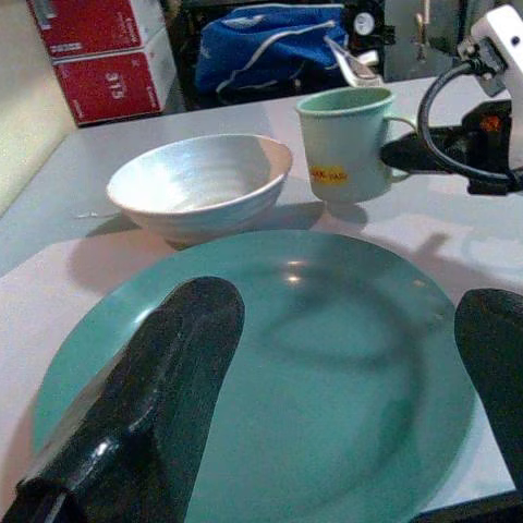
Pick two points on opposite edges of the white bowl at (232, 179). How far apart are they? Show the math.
Actual span ~ 14.1 cm
Endpoints: (122, 211), (292, 162)
Span in the image = sqrt((292 - 122)**2 + (211 - 162)**2) = 177 px
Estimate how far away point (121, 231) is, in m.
0.421
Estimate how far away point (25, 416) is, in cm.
25.3
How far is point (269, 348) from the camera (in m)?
0.273
